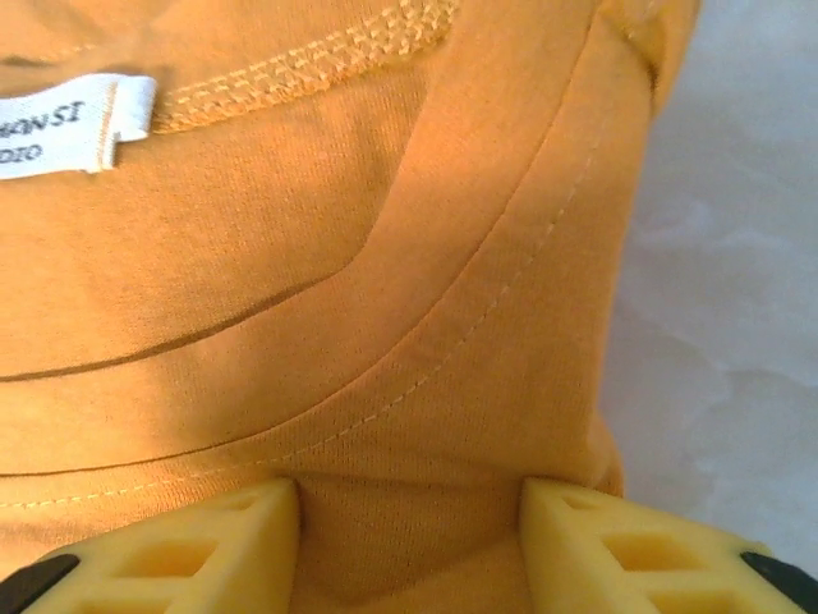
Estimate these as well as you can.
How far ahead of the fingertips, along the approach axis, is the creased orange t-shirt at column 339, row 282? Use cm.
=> Close to 1.8 cm.
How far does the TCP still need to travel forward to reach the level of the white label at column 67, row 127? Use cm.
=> Around 4.0 cm forward.
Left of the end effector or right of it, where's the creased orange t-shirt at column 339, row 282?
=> From what I can see, left.
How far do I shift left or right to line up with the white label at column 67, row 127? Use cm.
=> About 7.0 cm to the left.
